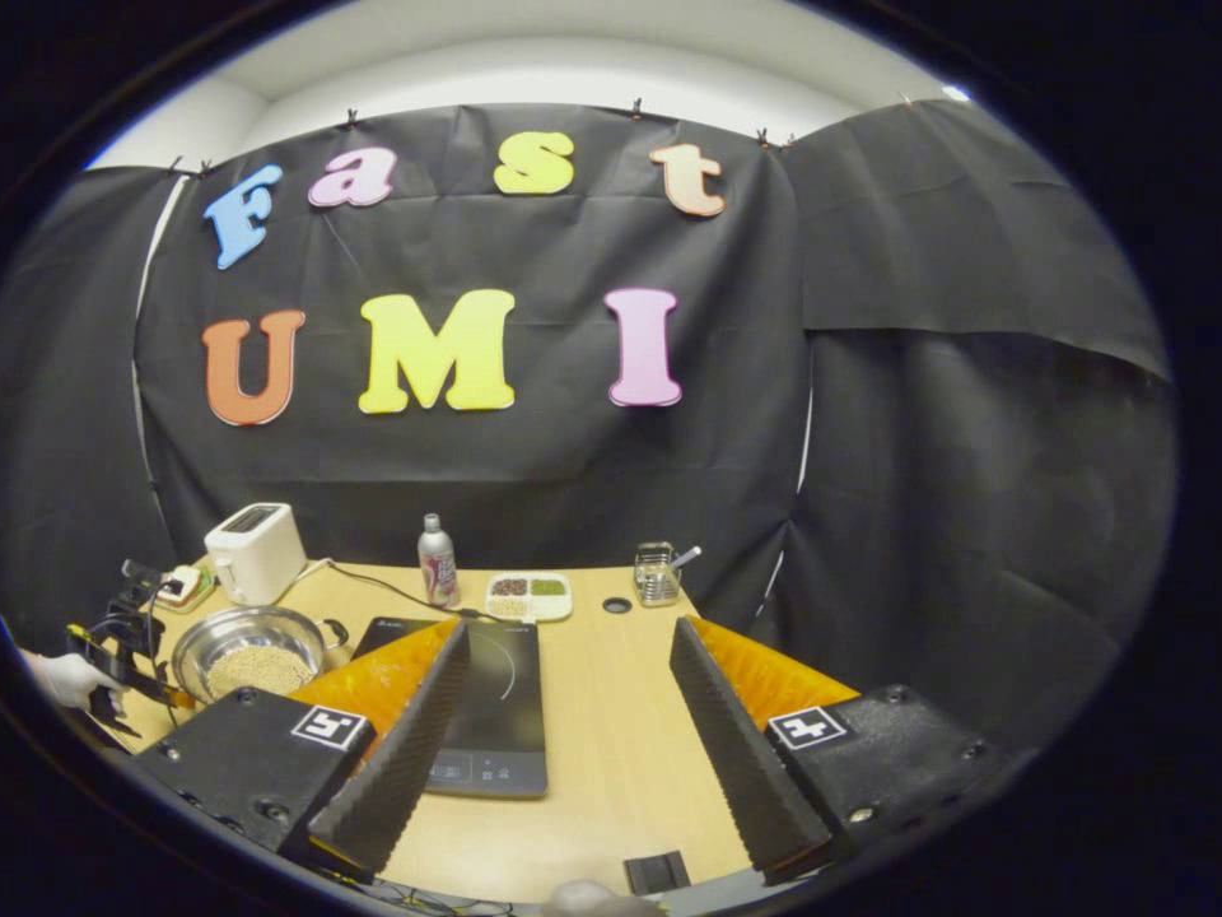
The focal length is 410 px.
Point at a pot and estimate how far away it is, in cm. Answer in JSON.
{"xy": [252, 650], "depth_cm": 44.5}
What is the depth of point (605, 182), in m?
0.730
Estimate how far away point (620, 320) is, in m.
0.808
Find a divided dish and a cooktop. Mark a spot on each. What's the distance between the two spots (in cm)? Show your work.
Divided dish: at (528, 594), depth ≈ 74.1 cm
Cooktop: at (500, 713), depth ≈ 40.2 cm
Offset in the image plane ≈ 6.1 cm
Depth offset = 74.1 − 40.2 = 33.9 cm
Straight-line distance = √(offset in the image plane² + depth offset²) = √(6.1² + 33.9²) = 34.4 cm
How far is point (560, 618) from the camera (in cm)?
67.4
